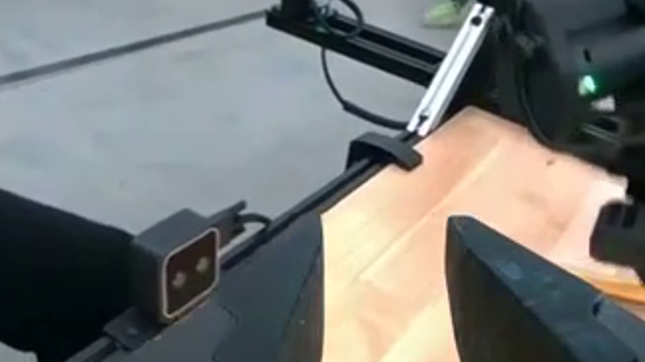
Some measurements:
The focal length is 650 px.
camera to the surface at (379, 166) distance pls Roughly 56 cm from the viewpoint.
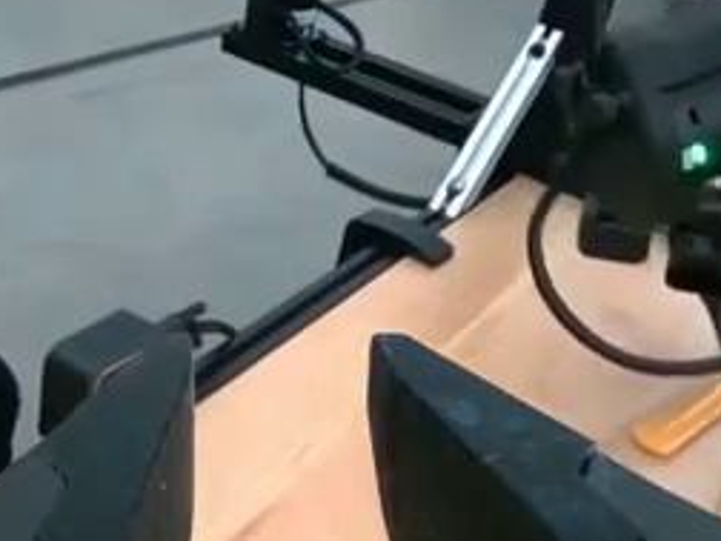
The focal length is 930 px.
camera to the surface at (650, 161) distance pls Roughly 36 cm from the viewpoint.
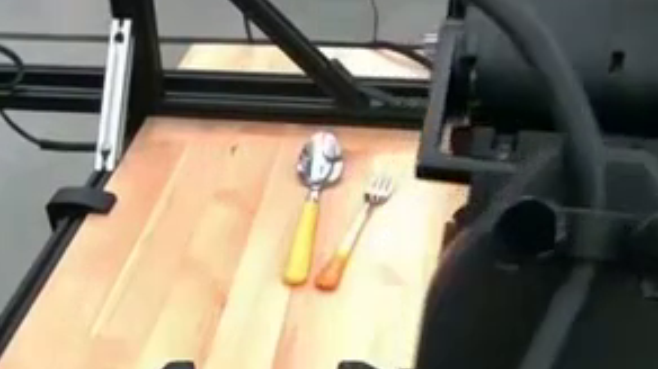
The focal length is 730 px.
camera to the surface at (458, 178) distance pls Roughly 23 cm from the viewpoint.
